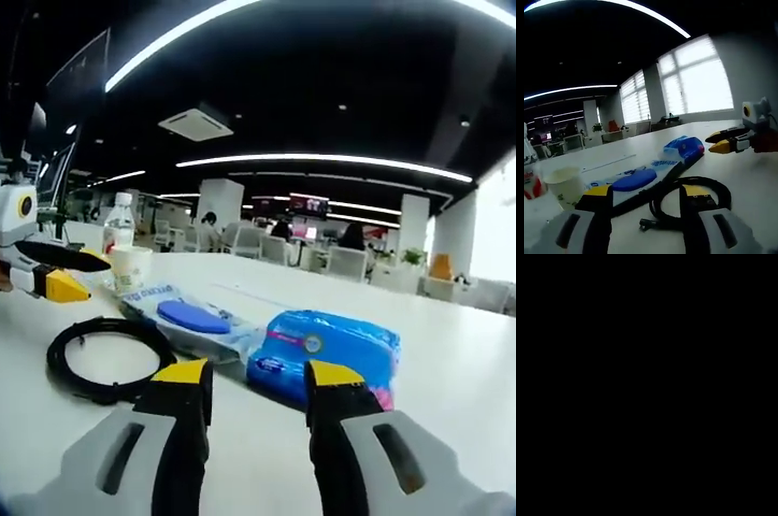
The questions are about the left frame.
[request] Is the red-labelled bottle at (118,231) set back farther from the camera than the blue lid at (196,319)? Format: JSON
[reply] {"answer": true}
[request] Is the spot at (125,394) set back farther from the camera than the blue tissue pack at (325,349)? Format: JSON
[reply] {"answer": false}
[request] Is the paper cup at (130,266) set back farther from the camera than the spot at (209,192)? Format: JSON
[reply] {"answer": false}
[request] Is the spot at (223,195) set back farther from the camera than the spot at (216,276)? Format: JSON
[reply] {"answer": true}
